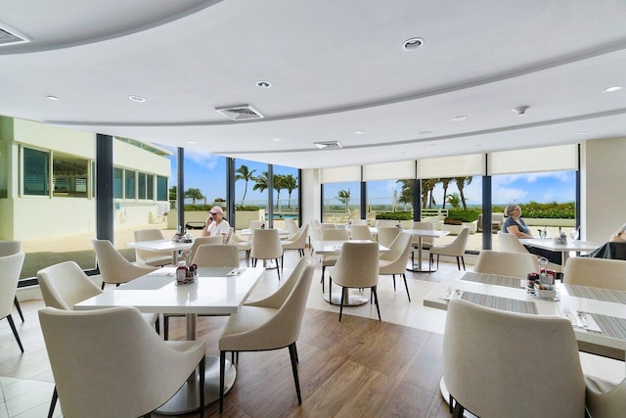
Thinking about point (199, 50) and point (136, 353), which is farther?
point (199, 50)

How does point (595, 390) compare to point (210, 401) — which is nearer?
point (595, 390)

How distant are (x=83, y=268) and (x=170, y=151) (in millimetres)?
2717

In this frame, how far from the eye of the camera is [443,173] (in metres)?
7.08

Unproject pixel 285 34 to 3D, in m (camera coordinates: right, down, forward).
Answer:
(-0.21, -1.30, 2.06)

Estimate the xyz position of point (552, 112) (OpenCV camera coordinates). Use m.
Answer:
(3.15, -1.27, 3.63)

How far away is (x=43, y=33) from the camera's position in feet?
6.79

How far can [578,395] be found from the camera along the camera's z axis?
1.08 metres

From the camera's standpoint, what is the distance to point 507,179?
6293mm

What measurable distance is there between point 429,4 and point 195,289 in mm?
2460

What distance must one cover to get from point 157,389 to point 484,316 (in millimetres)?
1539

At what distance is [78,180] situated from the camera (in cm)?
489

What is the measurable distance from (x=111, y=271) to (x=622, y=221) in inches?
315

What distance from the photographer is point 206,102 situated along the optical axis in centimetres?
341

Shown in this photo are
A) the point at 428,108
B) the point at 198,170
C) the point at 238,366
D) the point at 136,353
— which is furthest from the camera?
the point at 198,170

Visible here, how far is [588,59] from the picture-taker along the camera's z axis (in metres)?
2.31

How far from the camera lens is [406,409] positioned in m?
1.88

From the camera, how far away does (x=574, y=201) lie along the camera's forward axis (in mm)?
5598

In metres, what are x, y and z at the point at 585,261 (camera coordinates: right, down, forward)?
(2.22, 0.43, 2.26)

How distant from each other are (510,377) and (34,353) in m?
3.76

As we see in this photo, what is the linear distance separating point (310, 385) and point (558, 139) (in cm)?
589

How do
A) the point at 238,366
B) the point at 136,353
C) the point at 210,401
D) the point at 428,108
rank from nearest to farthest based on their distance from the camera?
the point at 136,353 < the point at 210,401 < the point at 238,366 < the point at 428,108

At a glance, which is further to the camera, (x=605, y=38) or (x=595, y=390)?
(x=605, y=38)
